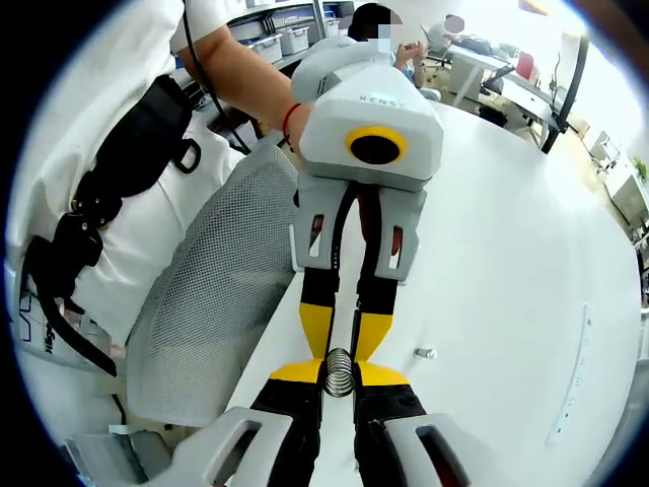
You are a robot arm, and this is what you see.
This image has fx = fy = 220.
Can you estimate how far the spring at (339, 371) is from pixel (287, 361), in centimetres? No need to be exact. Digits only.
20
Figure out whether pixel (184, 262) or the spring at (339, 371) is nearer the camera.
spring at (339, 371)
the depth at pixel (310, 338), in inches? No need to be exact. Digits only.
5
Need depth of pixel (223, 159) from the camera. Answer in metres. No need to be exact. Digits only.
0.21
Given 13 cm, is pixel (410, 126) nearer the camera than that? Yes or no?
yes
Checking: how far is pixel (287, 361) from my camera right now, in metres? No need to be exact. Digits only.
0.27
